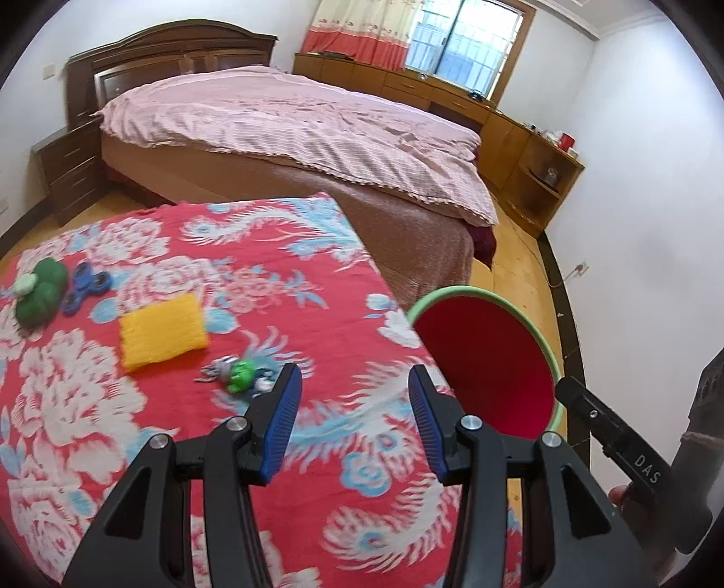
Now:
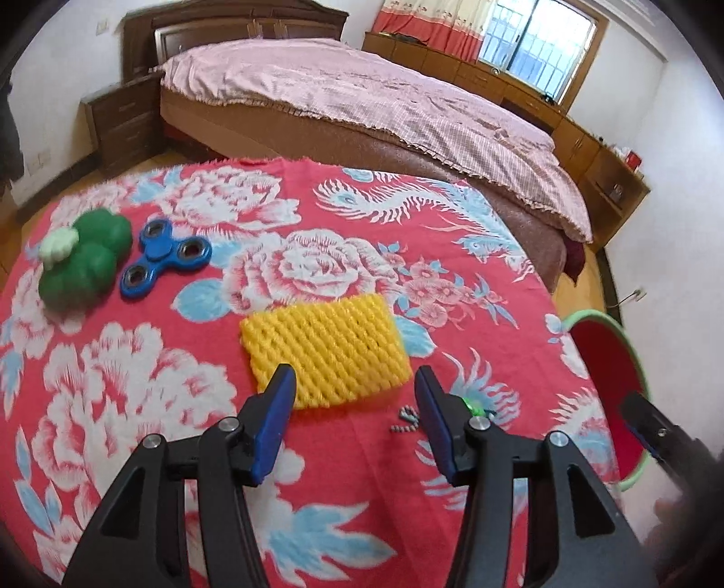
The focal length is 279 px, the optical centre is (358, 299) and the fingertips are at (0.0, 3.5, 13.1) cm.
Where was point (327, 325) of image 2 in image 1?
[159, 316]
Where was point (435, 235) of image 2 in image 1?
[266, 245]
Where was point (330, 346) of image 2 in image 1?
[159, 328]
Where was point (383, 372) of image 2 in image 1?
[186, 341]
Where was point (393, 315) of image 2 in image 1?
[208, 307]
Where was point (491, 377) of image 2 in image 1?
[285, 347]
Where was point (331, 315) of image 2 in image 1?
[162, 310]
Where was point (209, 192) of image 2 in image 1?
[115, 240]
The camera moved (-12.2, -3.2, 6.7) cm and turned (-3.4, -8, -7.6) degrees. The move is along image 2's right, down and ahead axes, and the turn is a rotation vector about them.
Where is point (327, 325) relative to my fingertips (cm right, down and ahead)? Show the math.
In image 1: (159, 316)
Lens distortion: too large to triangulate
Estimated depth ≈ 14.4 cm
Right of the camera = (x - centre x) × depth / focal length = (327 - 358) × 14.4 / 279 = -1.6 cm
Down from the camera = (y - centre y) × depth / focal length = (325 - 299) × 14.4 / 279 = 1.3 cm
From the fingertips = (right, down, depth) - fingertips = (-1.6, 1.3, 14.4) - (0.0, 3.5, 13.1) = (-1.6, -2.2, 1.3) cm
Between the fingers? no
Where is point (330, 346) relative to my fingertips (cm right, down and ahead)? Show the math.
In image 1: (159, 328)
Lens distortion: too large to triangulate
Estimated depth ≈ 13.9 cm
Right of the camera = (x - centre x) × depth / focal length = (330 - 358) × 13.9 / 279 = -1.4 cm
Down from the camera = (y - centre y) × depth / focal length = (346 - 299) × 13.9 / 279 = 2.3 cm
From the fingertips = (right, down, depth) - fingertips = (-1.4, 2.3, 13.9) - (0.0, 3.5, 13.1) = (-1.4, -1.2, 0.8) cm
Between the fingers? maybe
